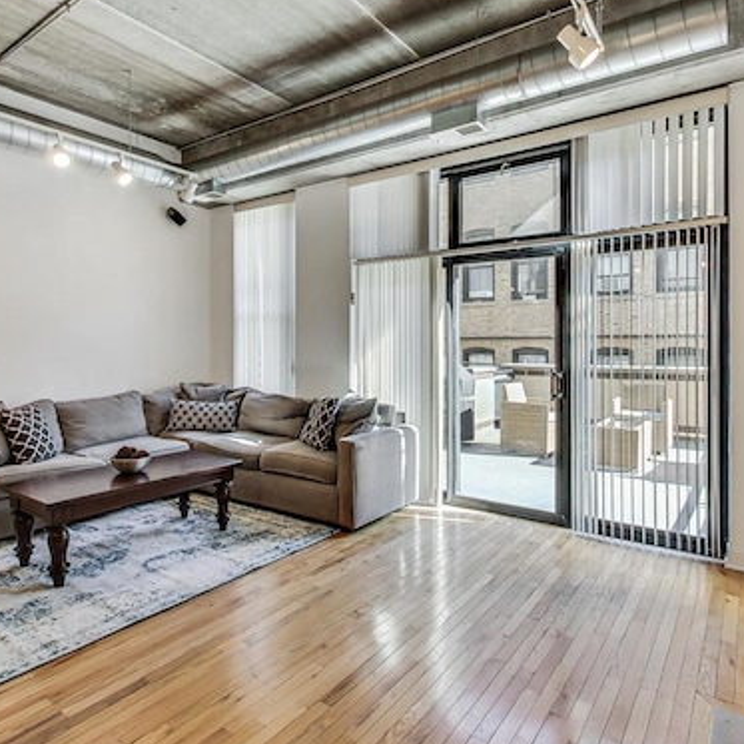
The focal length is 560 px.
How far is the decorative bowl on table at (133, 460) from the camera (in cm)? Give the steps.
Edges: (111, 459), (150, 459)
Actual size ~ 26.6 cm
Apparent size = 150 - 111 = 39 px
Depth = focal length * actual size / apparent size = 560 * 26.6 / 39 = 381.9 cm
